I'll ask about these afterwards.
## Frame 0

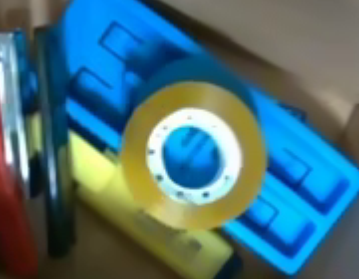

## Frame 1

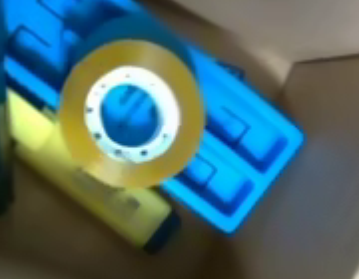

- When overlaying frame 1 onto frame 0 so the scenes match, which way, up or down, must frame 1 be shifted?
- down
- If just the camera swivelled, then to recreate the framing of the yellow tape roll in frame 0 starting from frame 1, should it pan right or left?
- left
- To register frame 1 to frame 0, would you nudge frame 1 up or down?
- down
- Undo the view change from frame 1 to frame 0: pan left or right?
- right
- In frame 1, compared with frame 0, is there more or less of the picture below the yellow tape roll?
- more
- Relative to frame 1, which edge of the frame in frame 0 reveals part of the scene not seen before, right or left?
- left
